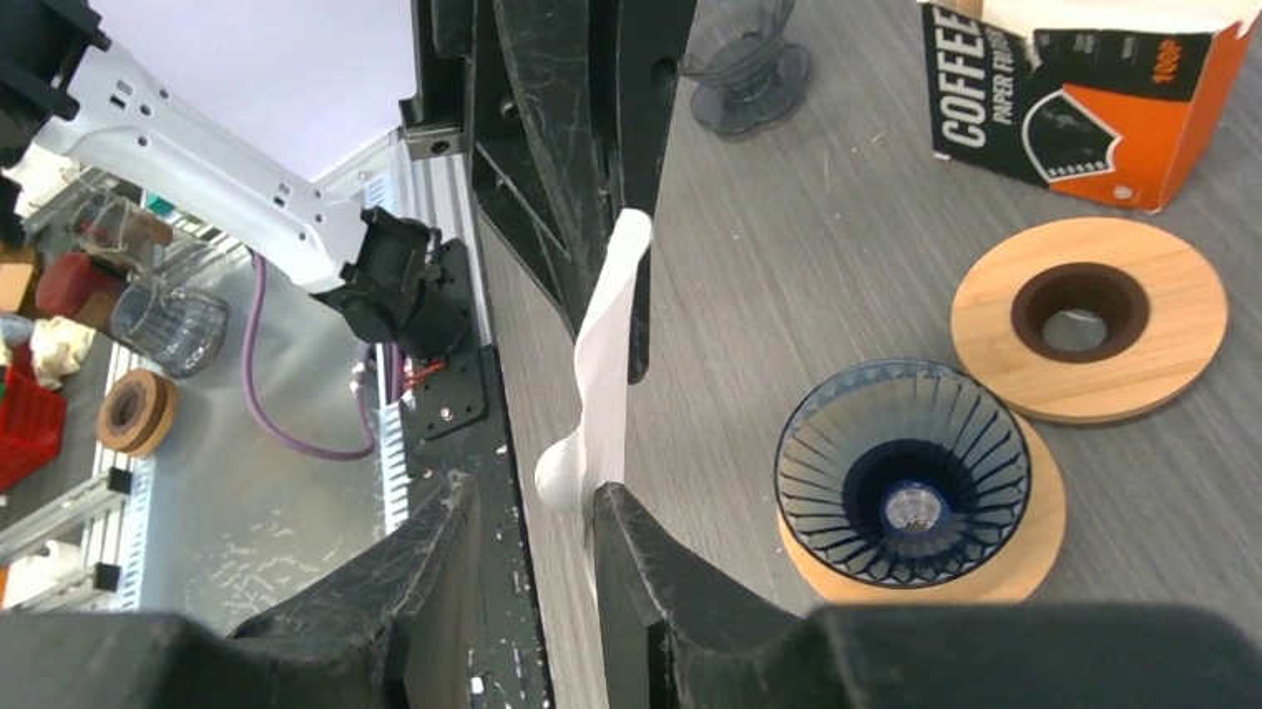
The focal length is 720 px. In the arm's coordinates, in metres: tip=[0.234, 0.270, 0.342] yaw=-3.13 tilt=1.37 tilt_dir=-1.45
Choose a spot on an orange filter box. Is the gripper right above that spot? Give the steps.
Orange filter box: at (1078, 103)
Spot straight below the gripper: (811, 666)
Error right in the image: about 0.193 m
Error up in the image: about 0.256 m
Image right, in the arm's axes = (cos(yaw), sin(yaw)) = (cos(-3.13), sin(-3.13)) = (-1.000, -0.012)
Image up, in the arm's axes = (-sin(yaw), cos(yaw)) = (0.012, -1.000)
Move = error right * image right + error up * image up = 0.193 * (-1.000, -0.012) + 0.256 * (0.012, -1.000) = (-0.190, -0.258) m
New position = tip + move = (0.234, 0.270) + (-0.190, -0.258) = (0.044, 0.012) m
Length of the move = sqrt((-0.190)^2 + (-0.258)^2) = 0.320 m
Lined up (within 0.02 m)? 0.320 >= 0.02, so no
